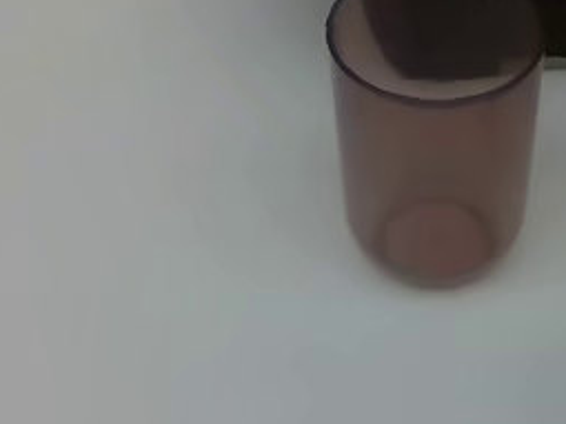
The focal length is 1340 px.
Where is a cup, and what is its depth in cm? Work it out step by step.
Location: (436, 118)
Edge pixels: (338, 125), (536, 125)
Apparent size = 536 − 338 = 198 px
Physical size ≈ 6.3 cm
Depth = focal length × physical size ÷ apparent size = 1340 × 6.3 ÷ 198 = 42.6 cm
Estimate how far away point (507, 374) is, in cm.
45.1
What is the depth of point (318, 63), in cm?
54.5
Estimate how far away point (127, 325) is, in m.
0.458
